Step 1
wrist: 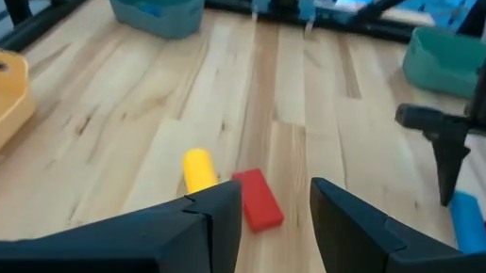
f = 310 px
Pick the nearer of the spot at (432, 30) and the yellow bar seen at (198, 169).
yellow bar seen at (198, 169)
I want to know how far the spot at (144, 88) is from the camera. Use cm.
40.8
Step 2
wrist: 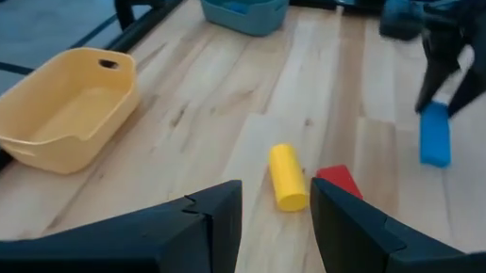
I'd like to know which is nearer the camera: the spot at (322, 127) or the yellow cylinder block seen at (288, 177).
yellow cylinder block seen at (288, 177)
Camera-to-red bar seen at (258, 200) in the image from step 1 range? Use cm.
28.7
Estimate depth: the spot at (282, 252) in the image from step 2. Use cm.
25.7
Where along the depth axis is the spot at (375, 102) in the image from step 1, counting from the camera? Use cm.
45.1
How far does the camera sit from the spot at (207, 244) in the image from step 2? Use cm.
6.1
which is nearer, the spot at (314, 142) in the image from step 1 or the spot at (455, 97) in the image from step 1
spot at (314, 142) in the image from step 1
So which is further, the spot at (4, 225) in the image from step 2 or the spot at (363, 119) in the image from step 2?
spot at (363, 119) in the image from step 2
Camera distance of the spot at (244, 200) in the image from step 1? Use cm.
28.6
